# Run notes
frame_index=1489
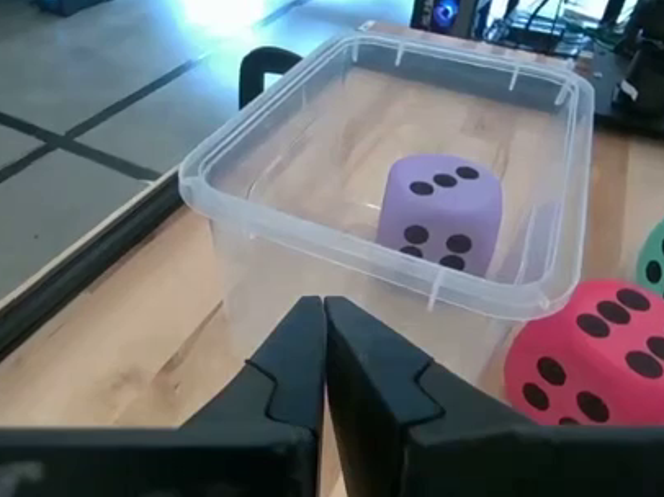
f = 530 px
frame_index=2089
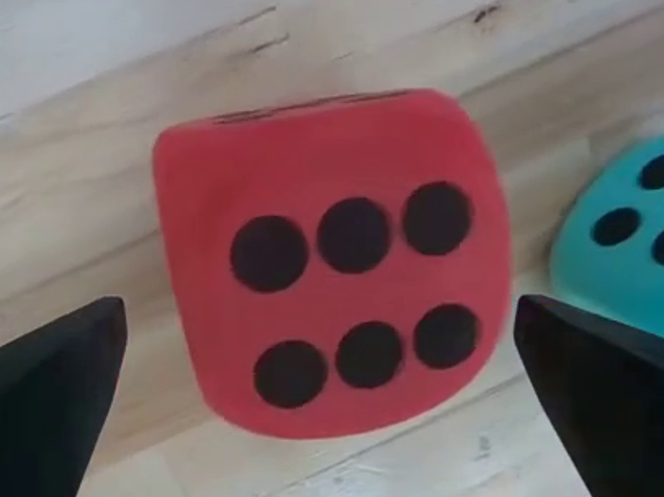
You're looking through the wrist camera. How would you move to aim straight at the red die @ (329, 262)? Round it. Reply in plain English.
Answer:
Pointing the fingers straight at the red die @ (329, 262) calls for a shift of 0 cm right and 1 cm up.
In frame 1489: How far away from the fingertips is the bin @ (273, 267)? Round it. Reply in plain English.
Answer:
Distance from the fingertips to the bin @ (273, 267): 15 cm.
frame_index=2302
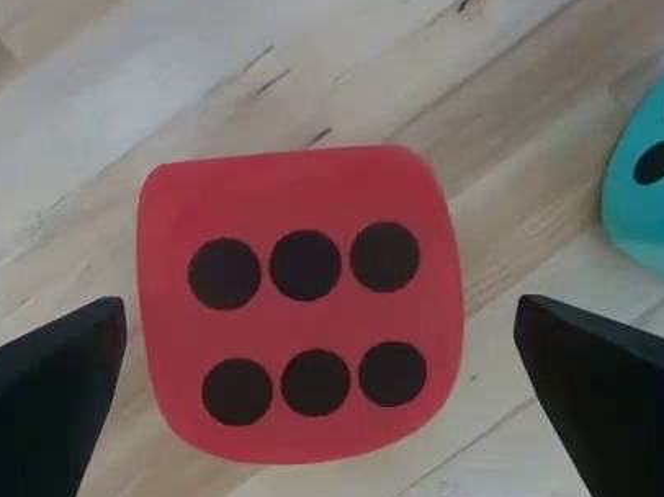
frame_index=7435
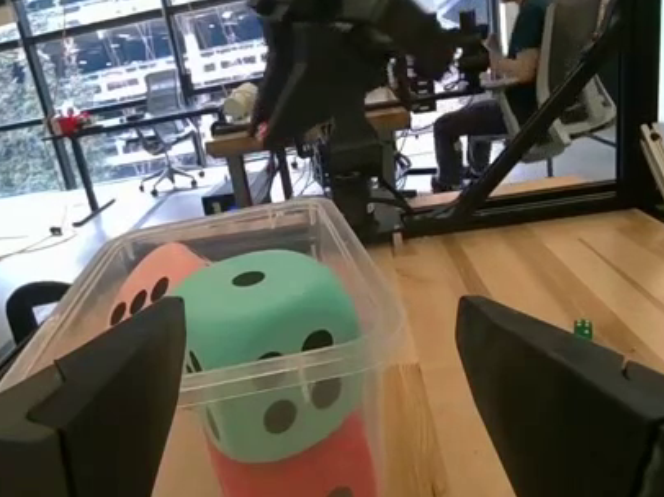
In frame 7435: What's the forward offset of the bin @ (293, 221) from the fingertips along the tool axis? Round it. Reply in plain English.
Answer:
Moving straight along its axis, the tool tip reaches the level of the bin @ (293, 221) after 32 cm.
